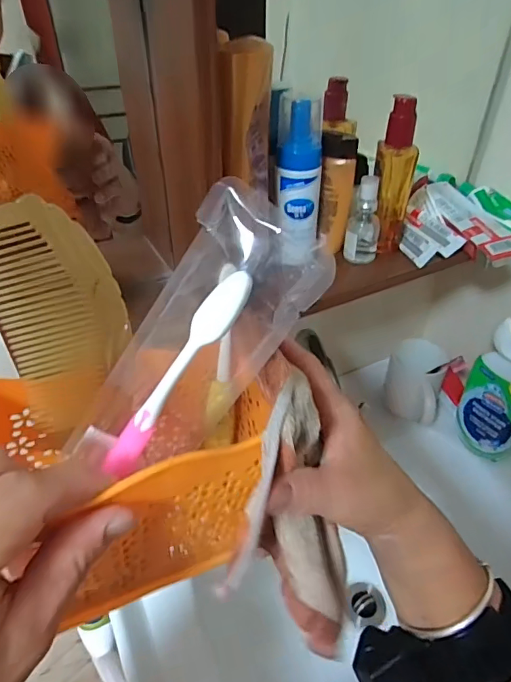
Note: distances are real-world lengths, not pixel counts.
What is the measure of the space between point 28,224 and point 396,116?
380 mm

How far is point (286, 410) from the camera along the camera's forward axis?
0.665 feet

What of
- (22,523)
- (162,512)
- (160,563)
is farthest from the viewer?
(160,563)

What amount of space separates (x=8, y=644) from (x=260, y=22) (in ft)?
4.318

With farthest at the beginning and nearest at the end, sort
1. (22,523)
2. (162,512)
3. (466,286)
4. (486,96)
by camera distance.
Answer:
(466,286)
(486,96)
(162,512)
(22,523)

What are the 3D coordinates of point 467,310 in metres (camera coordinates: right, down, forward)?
(0.306, -0.044, 0.673)

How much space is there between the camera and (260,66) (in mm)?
351

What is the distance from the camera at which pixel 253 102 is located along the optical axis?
0.358 metres

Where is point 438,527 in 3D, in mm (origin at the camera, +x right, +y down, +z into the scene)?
(108, 109, 274)

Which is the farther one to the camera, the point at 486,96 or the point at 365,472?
the point at 486,96

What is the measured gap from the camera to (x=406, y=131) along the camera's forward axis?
1.466ft

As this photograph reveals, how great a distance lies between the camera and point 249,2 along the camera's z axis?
3.628 feet

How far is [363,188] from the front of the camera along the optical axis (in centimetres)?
46.9

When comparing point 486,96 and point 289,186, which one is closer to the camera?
point 289,186

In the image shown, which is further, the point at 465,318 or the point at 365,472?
the point at 465,318

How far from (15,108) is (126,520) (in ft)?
1.851

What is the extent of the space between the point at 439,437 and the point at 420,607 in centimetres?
42.5

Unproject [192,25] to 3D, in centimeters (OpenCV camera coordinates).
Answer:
(-3.8, -19.0, 28.1)

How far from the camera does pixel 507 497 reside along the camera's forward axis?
60.5 cm

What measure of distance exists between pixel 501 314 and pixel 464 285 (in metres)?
0.064

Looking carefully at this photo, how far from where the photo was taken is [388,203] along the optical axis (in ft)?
1.628

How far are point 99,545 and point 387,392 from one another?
58.9 centimetres

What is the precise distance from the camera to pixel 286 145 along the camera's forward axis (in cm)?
43.5
